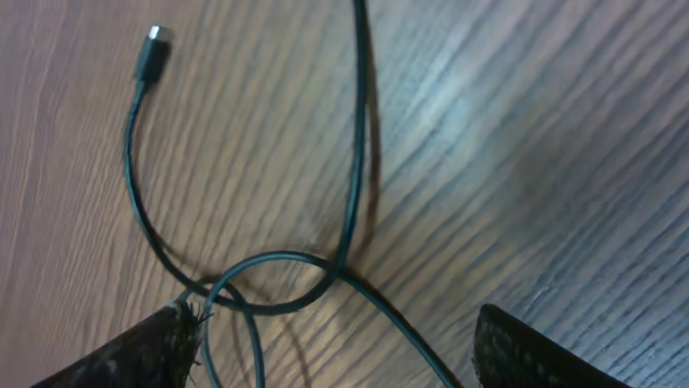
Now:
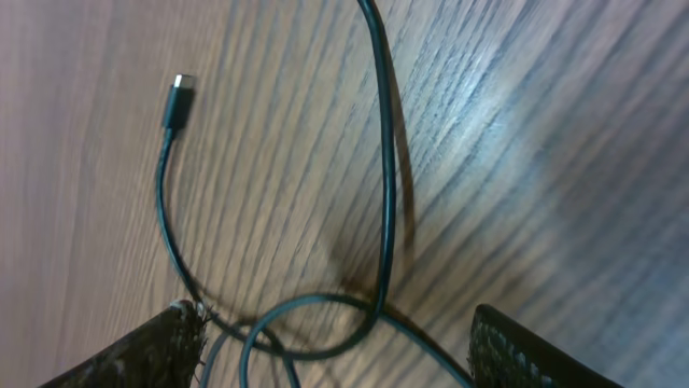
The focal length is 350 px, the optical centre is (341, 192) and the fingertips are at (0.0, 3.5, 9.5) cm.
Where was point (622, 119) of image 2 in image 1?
[569, 104]
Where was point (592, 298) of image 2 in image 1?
[528, 262]
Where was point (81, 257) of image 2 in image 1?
[34, 209]
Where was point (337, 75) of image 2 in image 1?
[318, 43]
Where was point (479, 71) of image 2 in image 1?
[449, 52]
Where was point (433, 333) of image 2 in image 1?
[387, 293]
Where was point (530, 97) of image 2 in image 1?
[493, 79]
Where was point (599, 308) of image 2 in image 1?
[532, 272]
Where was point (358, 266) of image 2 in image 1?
[323, 227]
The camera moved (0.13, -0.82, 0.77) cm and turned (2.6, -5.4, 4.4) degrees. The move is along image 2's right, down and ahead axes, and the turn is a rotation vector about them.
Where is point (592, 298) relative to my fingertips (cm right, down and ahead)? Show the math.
In image 1: (528, 262)
Lens distortion: small
With the camera's turn undone = (528, 262) rotated by (-2.6, 5.4, -4.4) degrees = (581, 266)
Disparity in y = 266 - 298 = -32 px
Pixels from centre = 266 - 192 = 74 px
Depth = (focal length * move down - pixels from centre * move ahead) / disparity = (350 * (-0.82) - 74 * 0.77) / (-32) = (-287 - 56.98) / (-32) = -343.98 / (-32) = 10.7 cm
Right of the camera ~ 7.8 cm
Down from the camera ~ 3.3 cm
Offset = (right, down, depth) - fingertips = (7.8, 3.3, 10.7) - (0.0, 3.5, 9.5) = (7.8, -0.2, 1.2) cm
Would the fingertips close on that exact spot? no
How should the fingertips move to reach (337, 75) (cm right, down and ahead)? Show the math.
In image 1: (318, 43)
Lens distortion: small, but the shift is too small to rely on once the turn is undone
Estimated depth ~ 14.5 cm
Right of the camera = (x - centre x) * depth / focal length = (337 - 341) * 14.5 / 350 = -0.2 cm
Down from the camera = (y - centre y) * depth / focal length = (75 - 192) * 14.5 / 350 = -4.8 cm
Offset = (right, down, depth) - fingertips = (-0.2, -4.8, 14.5) - (0.0, 3.5, 9.5) = (-0.2, -8.3, 5.0) cm
Would the fingertips close on that exact spot? no
